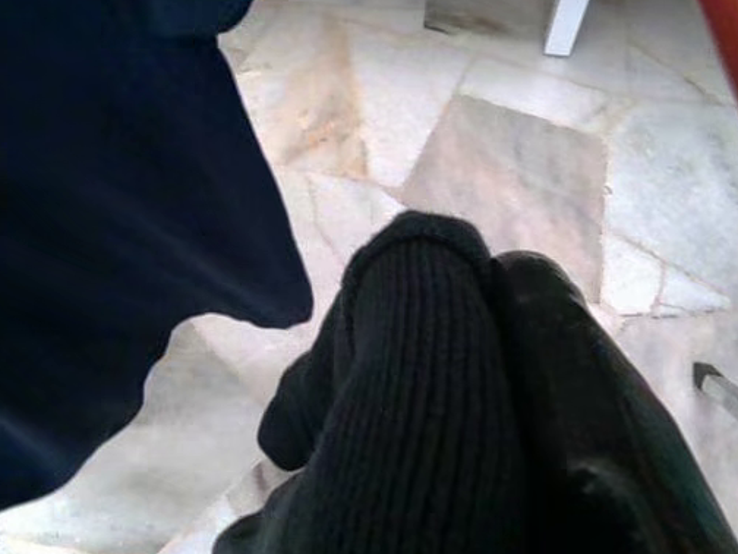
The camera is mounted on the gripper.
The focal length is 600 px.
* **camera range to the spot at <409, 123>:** 0.861m
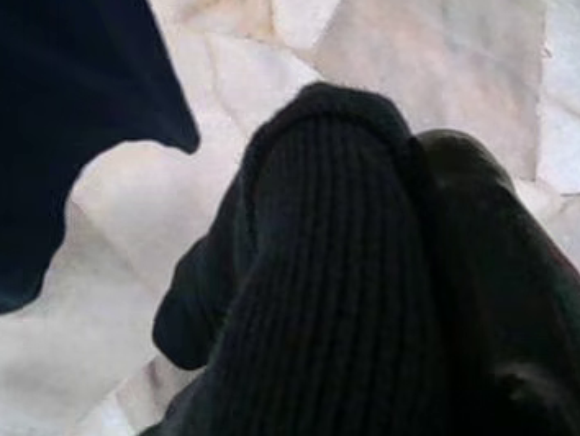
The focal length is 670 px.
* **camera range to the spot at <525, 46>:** 0.800m
